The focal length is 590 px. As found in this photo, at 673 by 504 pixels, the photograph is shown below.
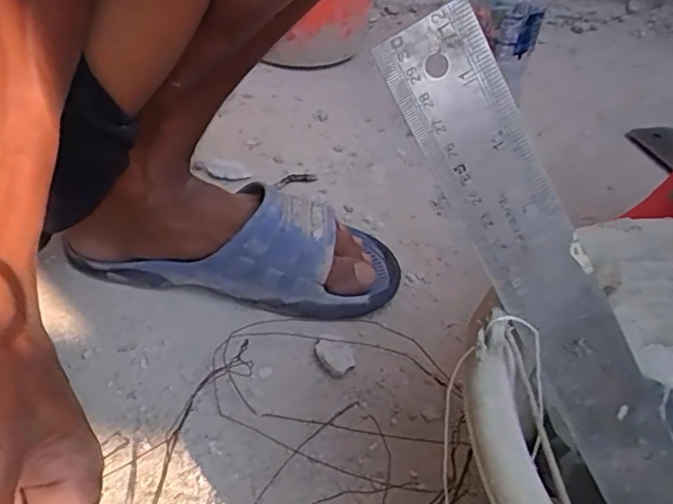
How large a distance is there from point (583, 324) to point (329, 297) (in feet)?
0.749

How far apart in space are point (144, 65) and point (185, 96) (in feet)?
0.150

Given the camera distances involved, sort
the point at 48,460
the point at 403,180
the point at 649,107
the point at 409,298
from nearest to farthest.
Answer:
1. the point at 48,460
2. the point at 409,298
3. the point at 403,180
4. the point at 649,107

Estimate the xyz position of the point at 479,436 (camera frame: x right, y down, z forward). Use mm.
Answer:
(49, 64, 204)

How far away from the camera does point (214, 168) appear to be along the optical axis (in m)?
0.586

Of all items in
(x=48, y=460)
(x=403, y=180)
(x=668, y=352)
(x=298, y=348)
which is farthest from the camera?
(x=403, y=180)

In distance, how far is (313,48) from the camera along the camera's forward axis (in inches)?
29.26

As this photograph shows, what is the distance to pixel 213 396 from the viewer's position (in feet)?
1.280

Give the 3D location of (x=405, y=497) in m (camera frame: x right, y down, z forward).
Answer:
(0.041, 0.146, 0.348)

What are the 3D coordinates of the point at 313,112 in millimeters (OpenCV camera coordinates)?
(-27, -164, 698)

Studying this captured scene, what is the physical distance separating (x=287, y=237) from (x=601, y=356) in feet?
0.828

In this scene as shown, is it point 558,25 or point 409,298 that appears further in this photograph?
point 558,25

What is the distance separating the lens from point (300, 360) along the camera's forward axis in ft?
1.383

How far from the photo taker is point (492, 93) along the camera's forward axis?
21.3 cm

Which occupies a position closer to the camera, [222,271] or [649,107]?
[222,271]

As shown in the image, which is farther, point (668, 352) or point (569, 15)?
point (569, 15)

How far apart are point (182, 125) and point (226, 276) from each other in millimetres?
116

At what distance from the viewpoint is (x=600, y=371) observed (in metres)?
0.241

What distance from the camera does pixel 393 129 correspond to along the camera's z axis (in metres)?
0.676

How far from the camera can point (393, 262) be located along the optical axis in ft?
1.594

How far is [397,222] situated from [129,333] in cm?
25.6

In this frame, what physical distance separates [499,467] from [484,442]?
10 mm

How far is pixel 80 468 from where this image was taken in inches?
8.79
